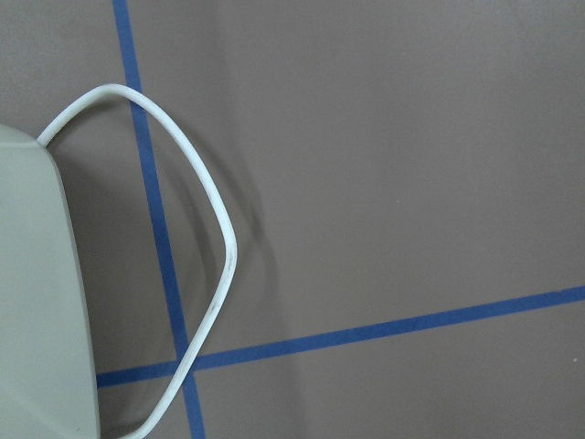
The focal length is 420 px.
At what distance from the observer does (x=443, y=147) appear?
0.307 m

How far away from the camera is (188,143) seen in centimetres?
29.5

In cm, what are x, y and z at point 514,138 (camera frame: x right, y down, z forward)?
(16.0, -6.0, 30.7)

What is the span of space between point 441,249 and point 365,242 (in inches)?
2.19

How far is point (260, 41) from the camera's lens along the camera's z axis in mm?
304

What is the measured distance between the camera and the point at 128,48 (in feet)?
0.990

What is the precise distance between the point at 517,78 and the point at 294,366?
0.264 metres

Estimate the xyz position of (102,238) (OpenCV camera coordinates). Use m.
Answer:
(-0.136, 0.012, 0.304)

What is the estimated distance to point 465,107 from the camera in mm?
307

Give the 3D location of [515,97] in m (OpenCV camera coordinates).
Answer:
(0.161, -0.090, 0.307)

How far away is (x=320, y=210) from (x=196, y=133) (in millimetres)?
105

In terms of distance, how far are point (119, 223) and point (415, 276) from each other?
21.6cm

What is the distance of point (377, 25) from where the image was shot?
30.6 centimetres

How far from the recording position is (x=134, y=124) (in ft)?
0.993

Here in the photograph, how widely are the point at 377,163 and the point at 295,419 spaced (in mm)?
195

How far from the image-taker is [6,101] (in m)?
0.300

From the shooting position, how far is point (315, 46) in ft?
1.002

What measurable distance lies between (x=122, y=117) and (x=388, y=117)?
191 millimetres
